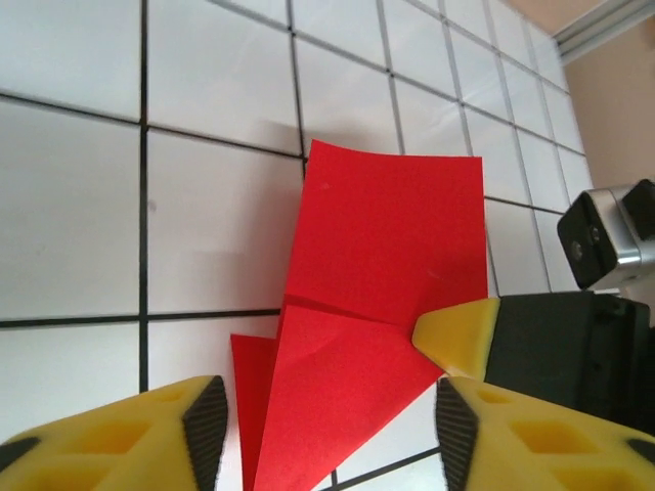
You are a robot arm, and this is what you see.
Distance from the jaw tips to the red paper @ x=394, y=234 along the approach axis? 12.0 centimeters
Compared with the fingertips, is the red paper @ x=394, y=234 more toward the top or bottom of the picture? Top
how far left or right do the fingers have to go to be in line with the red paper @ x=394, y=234 Right by 3.3 centimeters
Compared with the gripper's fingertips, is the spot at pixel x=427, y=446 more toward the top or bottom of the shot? Bottom
